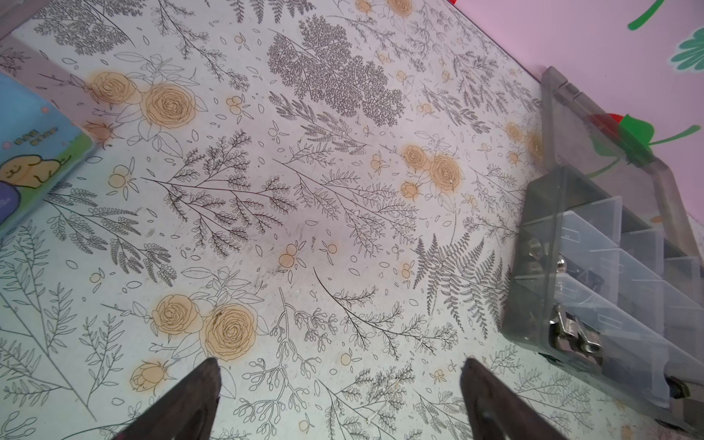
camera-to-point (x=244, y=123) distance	0.228 meters
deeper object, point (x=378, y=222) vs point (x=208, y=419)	point (x=378, y=222)
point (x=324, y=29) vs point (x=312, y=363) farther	point (x=324, y=29)
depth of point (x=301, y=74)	0.256 meters
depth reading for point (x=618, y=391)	0.243 meters
